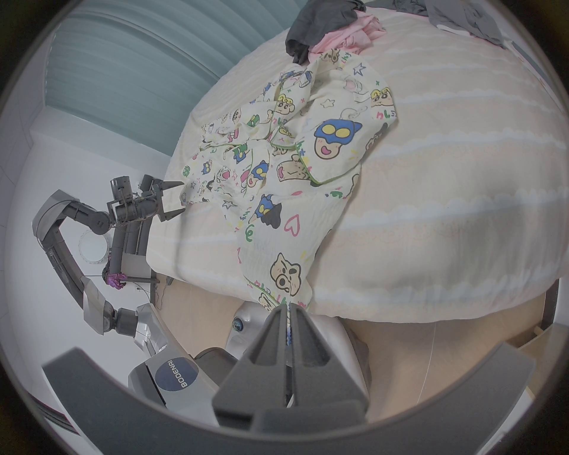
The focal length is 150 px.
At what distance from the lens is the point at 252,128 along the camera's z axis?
11.40 inches

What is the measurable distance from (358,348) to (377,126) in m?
0.509

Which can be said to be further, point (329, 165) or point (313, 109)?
point (313, 109)

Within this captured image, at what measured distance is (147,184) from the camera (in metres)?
1.771

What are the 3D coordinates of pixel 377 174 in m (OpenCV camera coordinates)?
(0.102, -0.059, 0.147)

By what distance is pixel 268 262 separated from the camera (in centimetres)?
17.8

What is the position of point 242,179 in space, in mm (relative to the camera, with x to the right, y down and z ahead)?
(-74, -88, 264)

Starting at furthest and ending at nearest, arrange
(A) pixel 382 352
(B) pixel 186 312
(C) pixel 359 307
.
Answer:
(B) pixel 186 312 → (A) pixel 382 352 → (C) pixel 359 307

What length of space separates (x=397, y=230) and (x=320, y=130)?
5.24 inches

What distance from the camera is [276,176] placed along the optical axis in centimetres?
19.1

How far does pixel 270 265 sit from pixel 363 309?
111 mm

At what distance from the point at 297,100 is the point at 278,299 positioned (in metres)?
0.298

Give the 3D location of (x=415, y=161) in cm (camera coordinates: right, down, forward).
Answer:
(13.8, -7.0, 12.3)

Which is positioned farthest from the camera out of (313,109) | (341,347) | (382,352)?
(382,352)

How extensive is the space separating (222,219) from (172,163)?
36.98 inches

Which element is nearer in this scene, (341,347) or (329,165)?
(329,165)

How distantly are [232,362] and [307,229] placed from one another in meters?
0.341

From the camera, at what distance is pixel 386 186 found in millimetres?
140

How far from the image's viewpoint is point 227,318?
2.716ft

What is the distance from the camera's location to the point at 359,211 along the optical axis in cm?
15.2

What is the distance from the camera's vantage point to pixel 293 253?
163mm

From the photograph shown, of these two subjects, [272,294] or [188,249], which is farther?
[188,249]

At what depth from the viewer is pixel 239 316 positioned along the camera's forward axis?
0.429 metres
